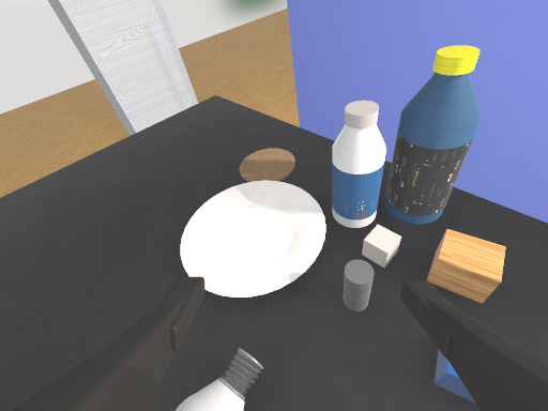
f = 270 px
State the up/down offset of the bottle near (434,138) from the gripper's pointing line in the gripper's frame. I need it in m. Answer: Just 0.060 metres up.
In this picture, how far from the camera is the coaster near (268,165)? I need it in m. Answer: I'd say 0.439 metres.
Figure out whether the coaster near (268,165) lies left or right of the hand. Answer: It's left for the coaster near (268,165).
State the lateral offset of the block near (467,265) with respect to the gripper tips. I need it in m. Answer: Should be 0.152 metres to the right.
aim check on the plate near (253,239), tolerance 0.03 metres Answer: No
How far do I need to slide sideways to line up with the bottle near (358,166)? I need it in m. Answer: Approximately 0.067 metres to the right.
